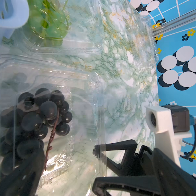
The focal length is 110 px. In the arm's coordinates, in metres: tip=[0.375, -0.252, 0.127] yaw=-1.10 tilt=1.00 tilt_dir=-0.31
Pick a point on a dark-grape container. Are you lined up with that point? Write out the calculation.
Dark-grape container: at (44, 71)
Going straight down, the gripper lands at: (44, 137)
Offset right in the image ≈ -0.006 m
Offset up in the image ≈ 0.096 m
Image right, in the arm's axes = (cos(yaw), sin(yaw)) = (cos(-1.10), sin(-1.10)) = (0.454, -0.891)
Image up, in the arm's axes = (-sin(yaw), cos(yaw)) = (0.891, 0.454)
Move = offset right × image right + offset up × image up = -0.006 × (0.454, -0.891) + 0.096 × (0.891, 0.454) = (0.083, 0.049) m
New position = tip + move = (0.375, -0.252) + (0.083, 0.049) = (0.458, -0.203) m
Distance to move = √(0.083² + 0.049²) = 0.096 m
Lined up (within 0.02 m)? 0.096 ≥ 0.02, so no
